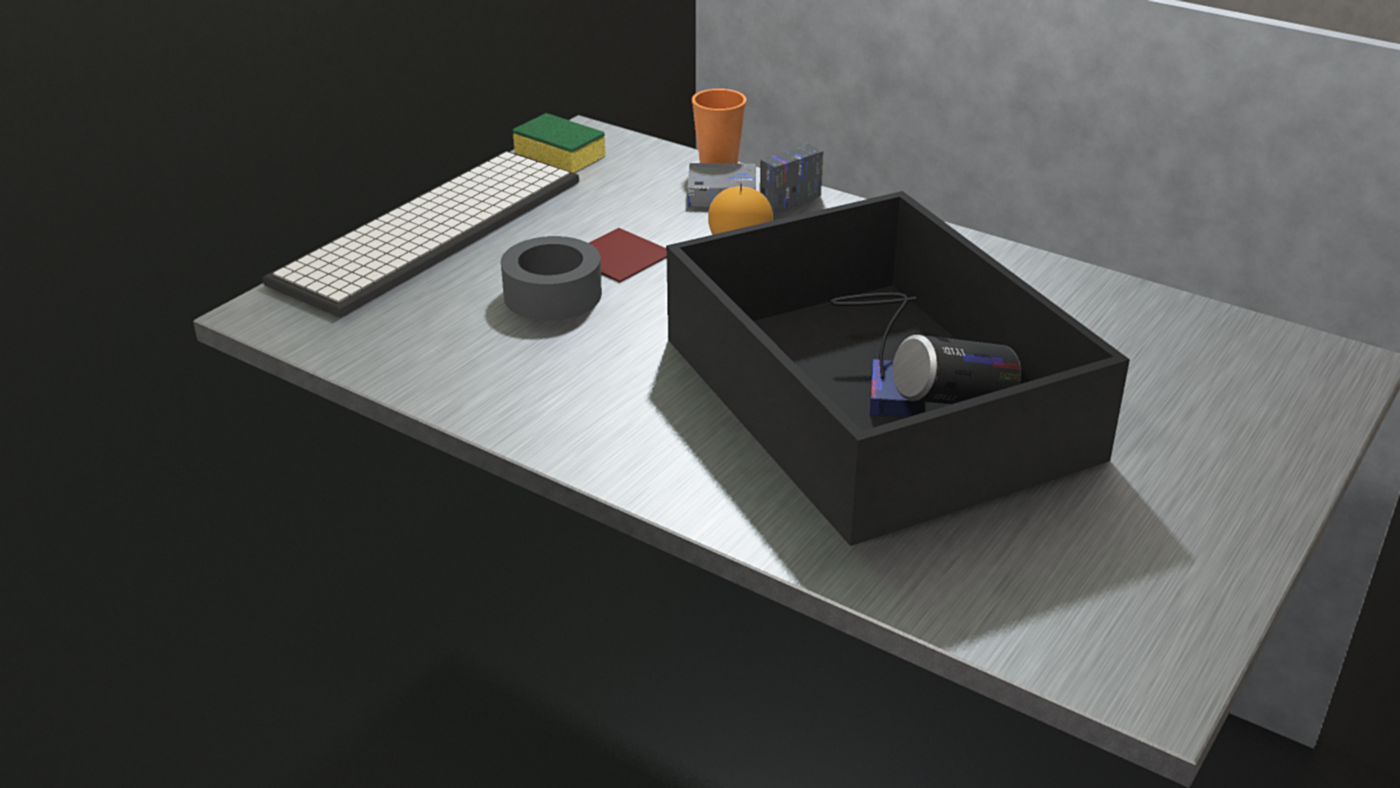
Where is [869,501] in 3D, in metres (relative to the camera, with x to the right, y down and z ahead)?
(0.154, 0.098, 1.336)

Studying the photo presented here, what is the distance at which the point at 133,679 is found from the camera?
2474mm

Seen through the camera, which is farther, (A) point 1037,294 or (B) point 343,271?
(B) point 343,271

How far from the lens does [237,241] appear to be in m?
3.76

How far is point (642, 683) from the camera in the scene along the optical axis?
2.46 meters

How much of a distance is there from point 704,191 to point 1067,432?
2.228 ft

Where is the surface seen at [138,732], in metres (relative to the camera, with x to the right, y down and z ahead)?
(-0.906, 0.546, 2.375)

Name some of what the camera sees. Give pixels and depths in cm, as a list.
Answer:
- keyboard (419,233): 183.0 cm

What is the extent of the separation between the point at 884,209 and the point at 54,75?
12.630 ft

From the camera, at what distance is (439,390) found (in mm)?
1570

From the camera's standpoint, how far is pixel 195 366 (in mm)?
3276

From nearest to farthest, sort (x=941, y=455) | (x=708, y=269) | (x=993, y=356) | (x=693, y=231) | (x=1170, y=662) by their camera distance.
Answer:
(x=1170, y=662) → (x=941, y=455) → (x=993, y=356) → (x=708, y=269) → (x=693, y=231)

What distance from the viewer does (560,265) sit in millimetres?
1757

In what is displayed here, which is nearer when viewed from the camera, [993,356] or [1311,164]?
[993,356]

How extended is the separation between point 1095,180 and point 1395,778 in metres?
1.06

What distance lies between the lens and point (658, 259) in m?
1.80

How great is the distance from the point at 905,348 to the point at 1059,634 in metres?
0.35

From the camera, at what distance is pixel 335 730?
237.9cm
